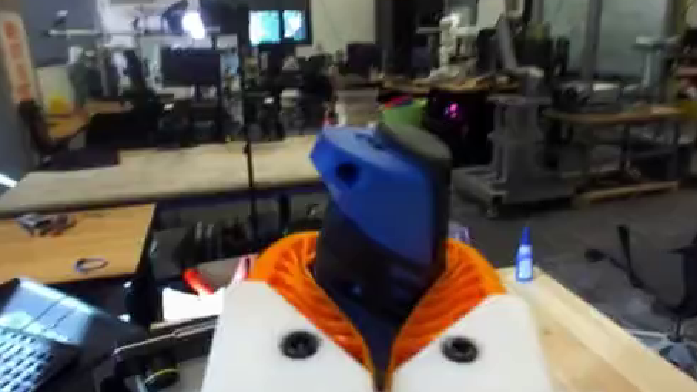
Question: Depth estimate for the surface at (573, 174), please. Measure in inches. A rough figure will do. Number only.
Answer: 171

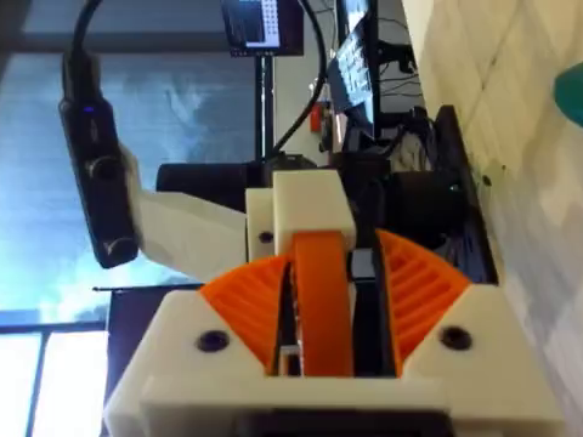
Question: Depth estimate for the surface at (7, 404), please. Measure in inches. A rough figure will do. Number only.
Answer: 81

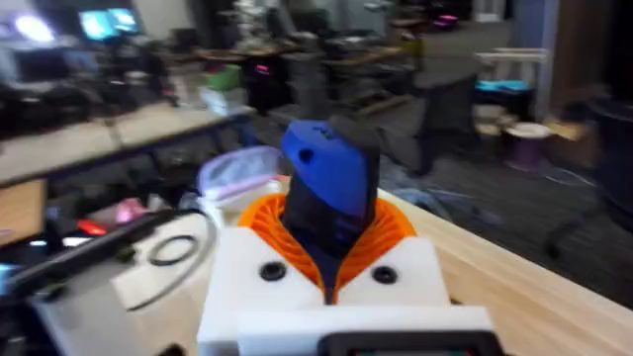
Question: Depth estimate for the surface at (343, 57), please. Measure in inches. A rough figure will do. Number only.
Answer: 178

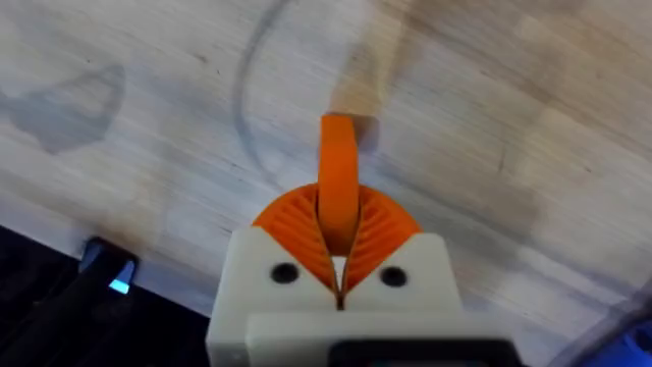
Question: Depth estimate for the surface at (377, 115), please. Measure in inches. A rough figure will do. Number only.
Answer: 9

